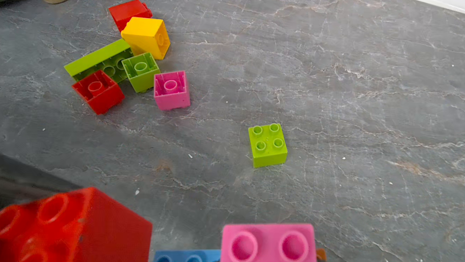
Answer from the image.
- how wide would u say the green brick at (268,142) is
- 3.1 cm
- What's the camera's distance to the green brick at (268,142)?
- 21.7 cm
